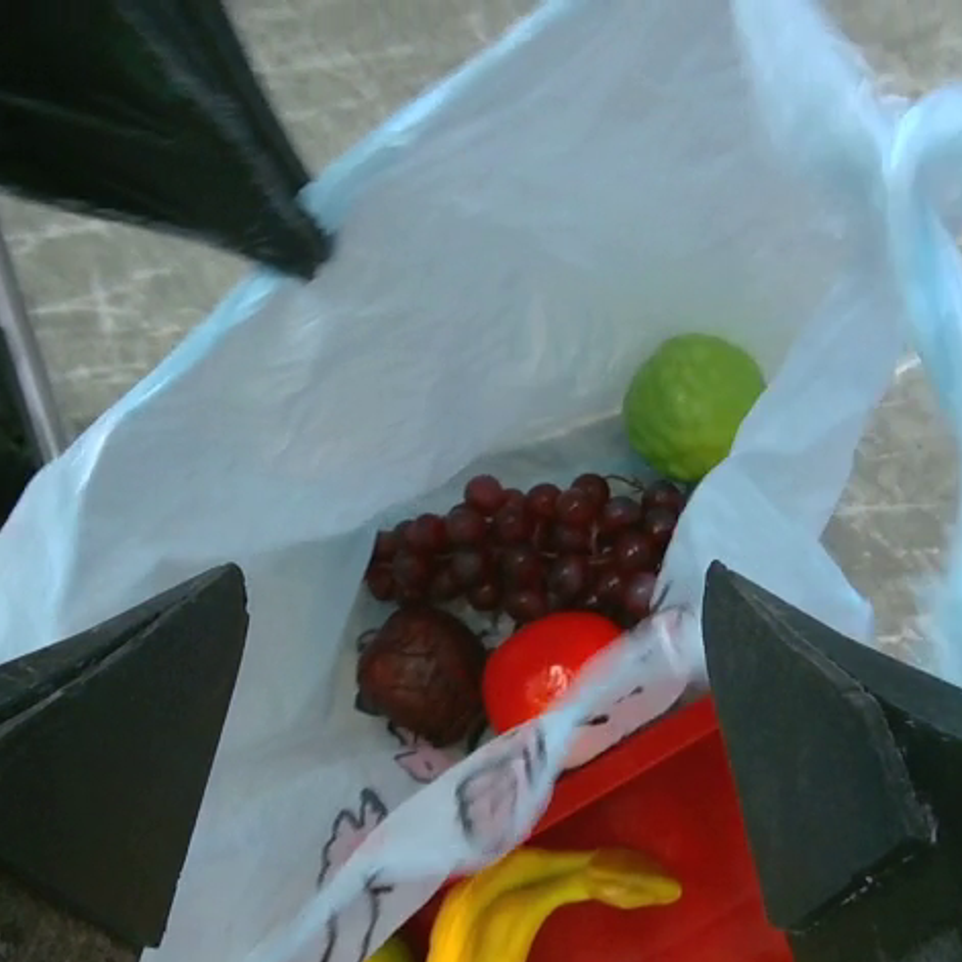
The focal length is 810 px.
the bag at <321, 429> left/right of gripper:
left
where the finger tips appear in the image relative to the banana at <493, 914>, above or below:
above
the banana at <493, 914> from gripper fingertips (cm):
28.0
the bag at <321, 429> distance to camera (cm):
26.2
